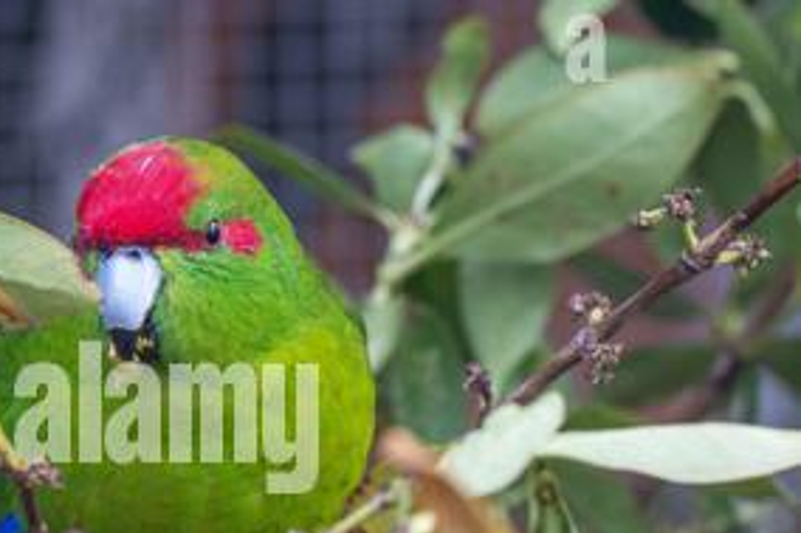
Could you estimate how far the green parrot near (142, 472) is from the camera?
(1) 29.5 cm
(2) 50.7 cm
(2)

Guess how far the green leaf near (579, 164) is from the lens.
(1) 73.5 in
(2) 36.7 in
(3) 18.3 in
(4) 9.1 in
(3)

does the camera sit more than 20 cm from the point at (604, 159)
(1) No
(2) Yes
(2)

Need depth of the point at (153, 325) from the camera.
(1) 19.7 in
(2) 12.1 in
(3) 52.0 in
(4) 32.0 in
(1)

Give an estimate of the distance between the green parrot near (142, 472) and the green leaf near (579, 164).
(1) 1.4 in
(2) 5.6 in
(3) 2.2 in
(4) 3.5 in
(4)

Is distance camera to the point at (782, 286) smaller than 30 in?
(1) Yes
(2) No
(1)

